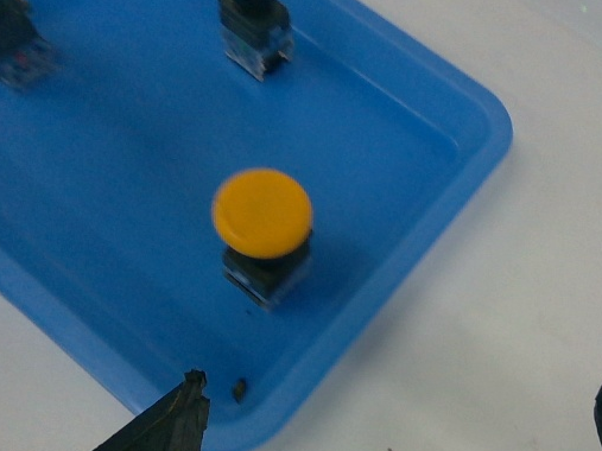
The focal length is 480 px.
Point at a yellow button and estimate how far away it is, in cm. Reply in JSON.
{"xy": [261, 207], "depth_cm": 18.7}
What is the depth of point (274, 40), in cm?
28.2
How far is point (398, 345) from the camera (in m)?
0.253
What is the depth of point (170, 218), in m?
0.259
